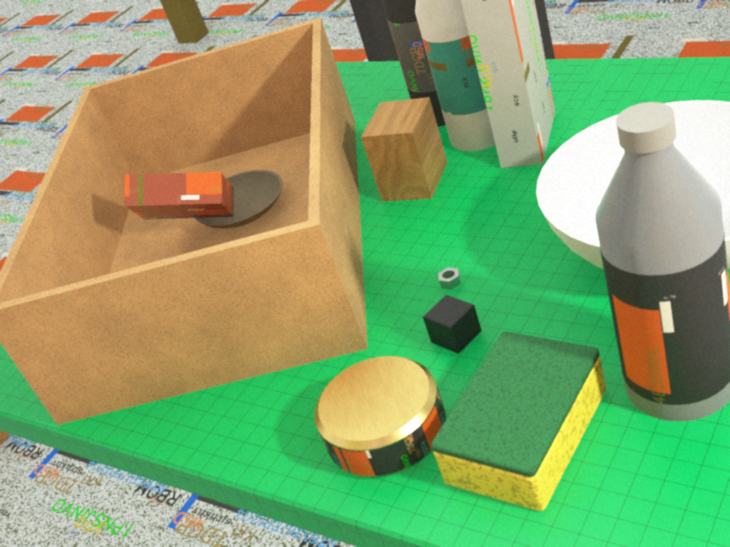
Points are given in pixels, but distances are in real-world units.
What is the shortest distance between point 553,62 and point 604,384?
19.17 inches

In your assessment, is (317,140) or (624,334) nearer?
(624,334)

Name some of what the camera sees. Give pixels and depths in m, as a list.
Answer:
- bottle (665,272): 0.526 m
- nut (449,278): 0.761 m

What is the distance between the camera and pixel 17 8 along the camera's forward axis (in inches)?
183.11

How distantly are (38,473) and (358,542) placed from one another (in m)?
1.460

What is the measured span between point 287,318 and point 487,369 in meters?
0.166

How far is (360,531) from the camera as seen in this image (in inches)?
24.02

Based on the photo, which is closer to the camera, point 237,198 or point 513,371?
point 513,371

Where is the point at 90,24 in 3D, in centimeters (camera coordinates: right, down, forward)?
(-117.9, -106.8, 412.1)

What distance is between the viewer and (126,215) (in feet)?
3.317

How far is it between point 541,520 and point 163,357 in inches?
12.51

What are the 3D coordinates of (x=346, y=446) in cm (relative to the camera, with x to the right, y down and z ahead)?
(-1.2, 11.1, 61.6)

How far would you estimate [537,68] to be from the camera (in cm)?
86.7

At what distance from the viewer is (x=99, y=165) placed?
972 mm

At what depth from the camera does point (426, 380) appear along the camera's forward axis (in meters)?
0.638

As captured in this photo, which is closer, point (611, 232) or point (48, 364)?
point (611, 232)

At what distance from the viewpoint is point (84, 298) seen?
0.698 metres

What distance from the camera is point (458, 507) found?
1.947 feet
